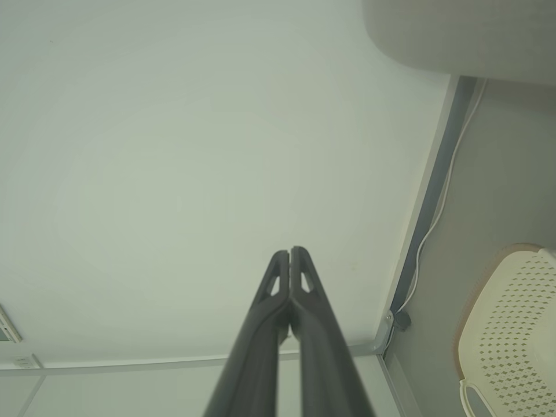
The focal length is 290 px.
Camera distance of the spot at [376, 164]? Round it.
30 inches
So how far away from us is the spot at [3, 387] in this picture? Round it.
36 inches
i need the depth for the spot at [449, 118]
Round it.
28 inches
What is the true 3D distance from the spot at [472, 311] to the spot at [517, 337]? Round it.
5 inches
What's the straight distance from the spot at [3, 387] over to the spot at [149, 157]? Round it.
39 inches
